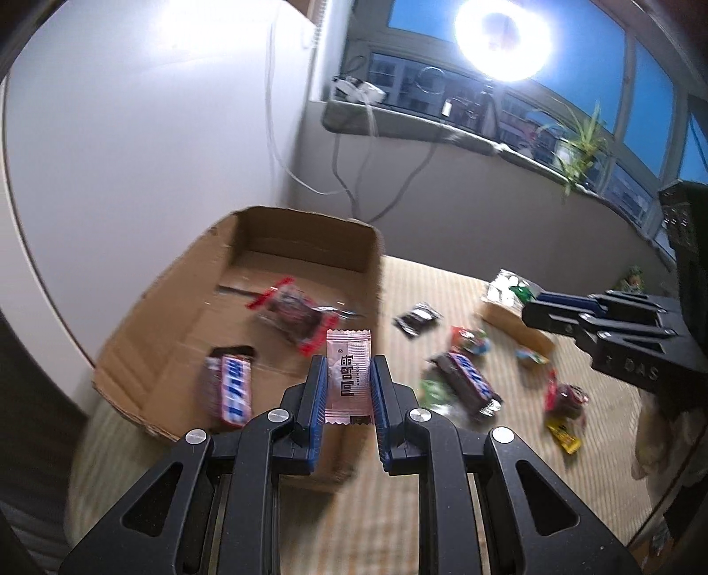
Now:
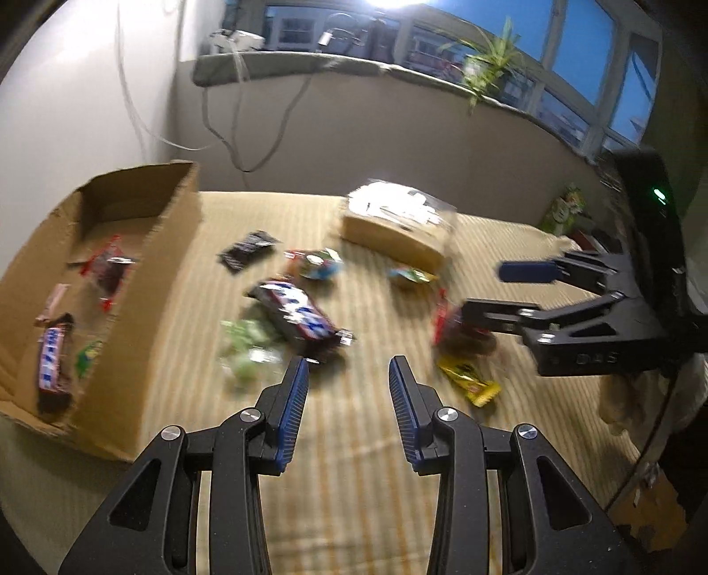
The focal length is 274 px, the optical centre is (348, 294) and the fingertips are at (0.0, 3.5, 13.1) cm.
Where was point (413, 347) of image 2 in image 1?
[532, 411]
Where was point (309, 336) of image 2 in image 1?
[483, 399]
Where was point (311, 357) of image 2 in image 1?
[477, 413]
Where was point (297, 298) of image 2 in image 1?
[472, 368]
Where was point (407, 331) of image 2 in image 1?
[529, 399]
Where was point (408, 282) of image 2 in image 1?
[531, 363]
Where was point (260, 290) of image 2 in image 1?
[446, 359]
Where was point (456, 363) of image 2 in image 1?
[557, 424]
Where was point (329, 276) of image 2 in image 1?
[485, 353]
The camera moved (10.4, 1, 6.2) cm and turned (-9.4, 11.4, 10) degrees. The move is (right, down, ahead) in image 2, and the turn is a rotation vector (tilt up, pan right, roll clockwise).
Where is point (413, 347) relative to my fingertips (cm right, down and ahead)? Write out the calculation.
Match in image 1: (532, 411)
Lens distortion: too large to triangulate
Depth by eye ≈ 19.2 cm
Right of the camera ≈ 4.8 cm
Down from the camera ≈ 3.9 cm
Offset = (right, down, depth) − fingertips = (4.8, 3.9, 19.2) − (0.0, 3.5, 13.1) = (4.8, 0.4, 6.1) cm
Would closing now pinch that exact spot? no
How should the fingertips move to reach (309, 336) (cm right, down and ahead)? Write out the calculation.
Match in image 1: (483, 399)
Lens distortion: too large to triangulate
Depth by eye ≈ 16.3 cm
Right of the camera = (x − centre x) × depth ÷ focal length = (309 − 348) × 16.3 ÷ 274 = -2.3 cm
Down from the camera = (y − centre y) × depth ÷ focal length = (336 − 294) × 16.3 ÷ 274 = 2.5 cm
Offset = (right, down, depth) − fingertips = (-2.3, 2.5, 16.3) − (0.0, 3.5, 13.1) = (-2.3, -1.0, 3.2) cm
Would closing now pinch that exact spot? no
